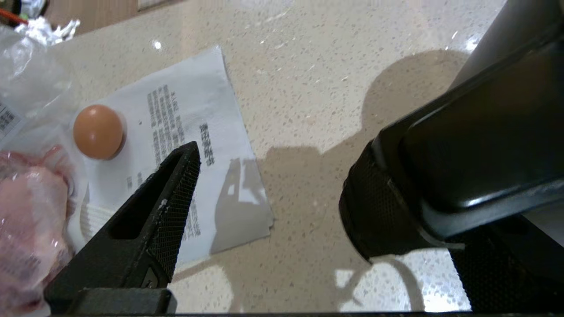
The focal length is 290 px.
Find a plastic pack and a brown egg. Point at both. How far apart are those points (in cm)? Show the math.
Plastic pack: pixel (44, 182), depth ≈ 28.5 cm
Brown egg: pixel (97, 129), depth ≈ 28.7 cm
Difference in the image plane ≈ 7.6 cm
Depth difference = 28.7 - 28.5 = 0.2 cm
Total distance = sqrt(difference in the image plane^2 + depth difference^2) = sqrt(7.6^2 + 0.2^2) = 7.6 cm
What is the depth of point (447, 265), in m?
0.212
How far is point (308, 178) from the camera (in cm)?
25.8
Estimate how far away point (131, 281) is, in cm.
6.8
